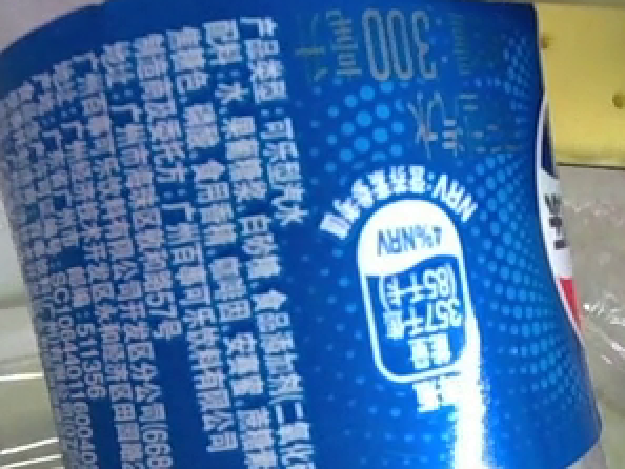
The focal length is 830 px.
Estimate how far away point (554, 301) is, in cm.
6.8
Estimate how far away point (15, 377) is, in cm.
31.9
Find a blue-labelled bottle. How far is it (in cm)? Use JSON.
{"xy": [272, 150], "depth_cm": 5.6}
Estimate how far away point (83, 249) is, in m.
0.06
